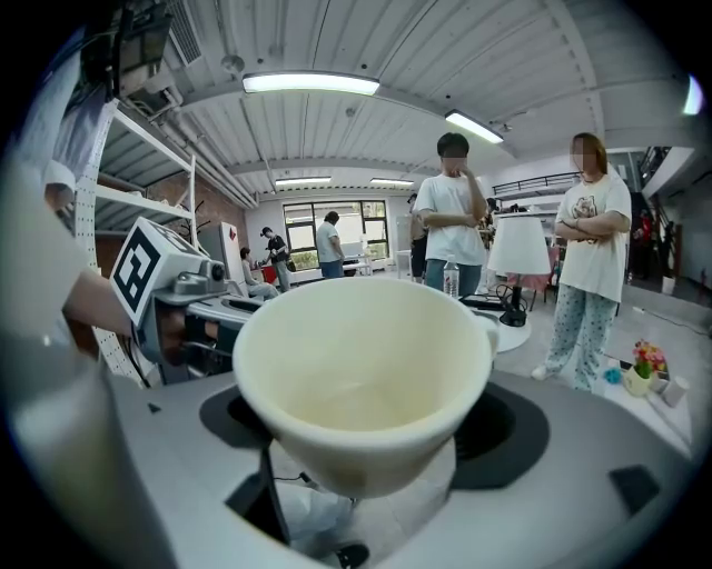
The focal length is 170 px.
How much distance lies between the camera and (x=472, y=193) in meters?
0.791

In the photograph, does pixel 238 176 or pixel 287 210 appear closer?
pixel 238 176

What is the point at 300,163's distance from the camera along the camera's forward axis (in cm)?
284.1

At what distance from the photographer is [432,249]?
3.194 ft

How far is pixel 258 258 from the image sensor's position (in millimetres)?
4461

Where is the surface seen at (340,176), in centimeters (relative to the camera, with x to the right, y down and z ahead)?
(-48.8, -274.0, 387.4)

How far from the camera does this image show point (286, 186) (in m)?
4.034

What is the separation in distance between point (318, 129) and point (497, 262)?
9.905 feet

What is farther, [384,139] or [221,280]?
[384,139]

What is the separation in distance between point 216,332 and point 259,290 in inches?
121.21

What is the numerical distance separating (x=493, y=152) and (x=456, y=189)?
3.279m

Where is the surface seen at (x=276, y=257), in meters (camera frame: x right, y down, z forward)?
(-2.051, -0.626, 3.851)

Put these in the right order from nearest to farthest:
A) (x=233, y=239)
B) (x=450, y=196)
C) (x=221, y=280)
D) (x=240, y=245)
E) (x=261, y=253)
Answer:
(x=221, y=280) → (x=450, y=196) → (x=233, y=239) → (x=240, y=245) → (x=261, y=253)

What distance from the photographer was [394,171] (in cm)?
346.5

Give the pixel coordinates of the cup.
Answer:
[362, 373]

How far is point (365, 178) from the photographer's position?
416.9 centimetres

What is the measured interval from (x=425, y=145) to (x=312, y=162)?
7.468 feet

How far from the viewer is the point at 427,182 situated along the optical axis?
96.1 centimetres
